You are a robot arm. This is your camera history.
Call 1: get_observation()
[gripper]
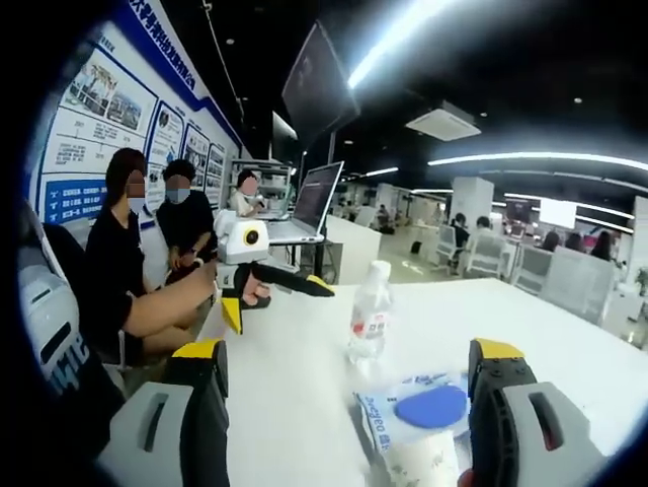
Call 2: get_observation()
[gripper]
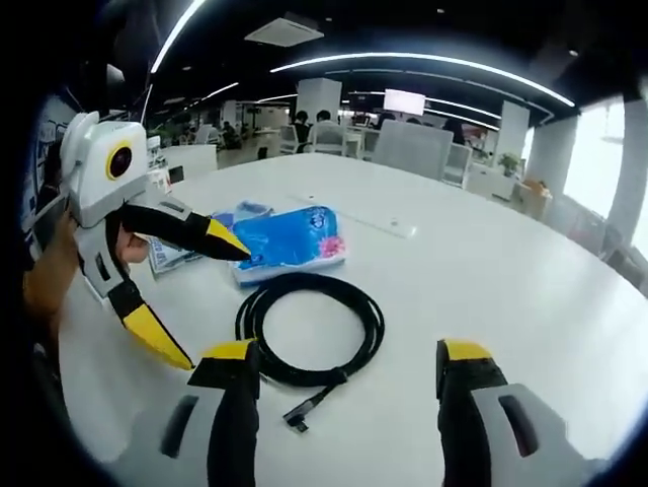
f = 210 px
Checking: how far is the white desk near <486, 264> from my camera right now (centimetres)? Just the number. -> 31
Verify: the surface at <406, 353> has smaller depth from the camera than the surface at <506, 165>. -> Yes.
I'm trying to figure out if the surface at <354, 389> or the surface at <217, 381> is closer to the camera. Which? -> surface at <217, 381>
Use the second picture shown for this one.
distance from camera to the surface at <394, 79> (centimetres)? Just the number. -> 376
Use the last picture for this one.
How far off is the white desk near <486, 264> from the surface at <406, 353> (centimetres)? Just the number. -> 24
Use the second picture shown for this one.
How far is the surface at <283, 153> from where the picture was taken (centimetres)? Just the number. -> 340
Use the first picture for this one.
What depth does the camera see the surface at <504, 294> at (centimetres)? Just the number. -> 69
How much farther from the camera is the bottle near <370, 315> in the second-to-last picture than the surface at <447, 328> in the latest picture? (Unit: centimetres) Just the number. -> 9
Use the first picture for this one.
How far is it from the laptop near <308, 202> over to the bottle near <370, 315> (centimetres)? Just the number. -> 58
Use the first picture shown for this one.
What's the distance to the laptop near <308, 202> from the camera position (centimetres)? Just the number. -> 78
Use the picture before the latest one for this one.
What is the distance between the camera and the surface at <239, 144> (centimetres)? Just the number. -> 454
